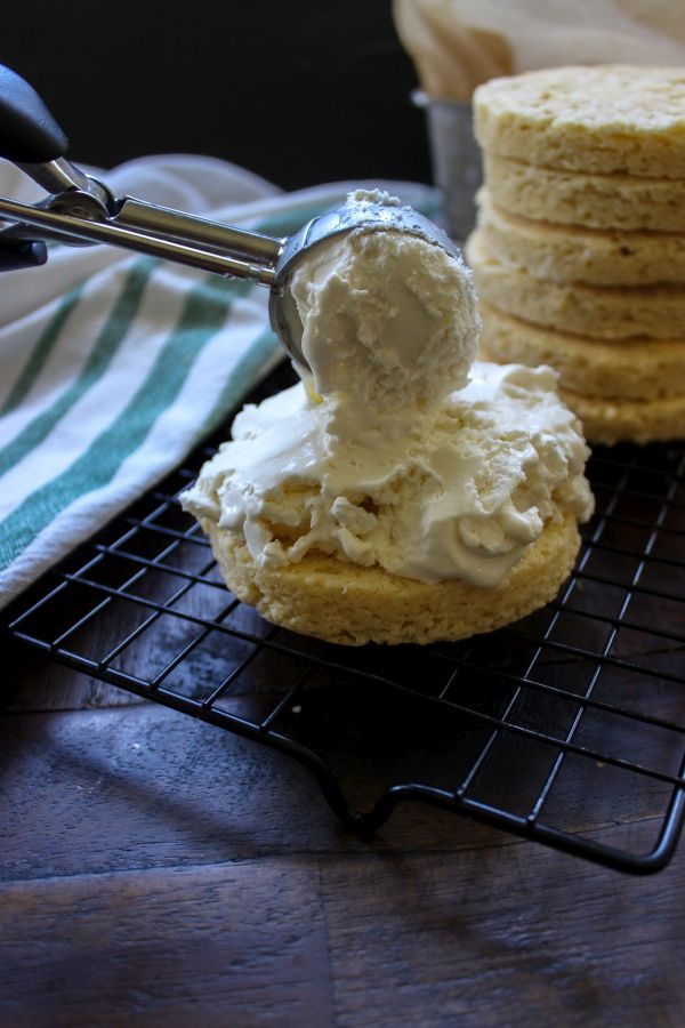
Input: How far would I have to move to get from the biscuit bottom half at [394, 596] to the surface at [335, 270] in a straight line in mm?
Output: 82 millimetres
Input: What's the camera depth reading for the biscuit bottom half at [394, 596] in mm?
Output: 376 millimetres
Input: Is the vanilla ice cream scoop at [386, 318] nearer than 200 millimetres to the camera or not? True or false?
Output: false
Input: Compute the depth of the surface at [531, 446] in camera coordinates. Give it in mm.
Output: 387 millimetres
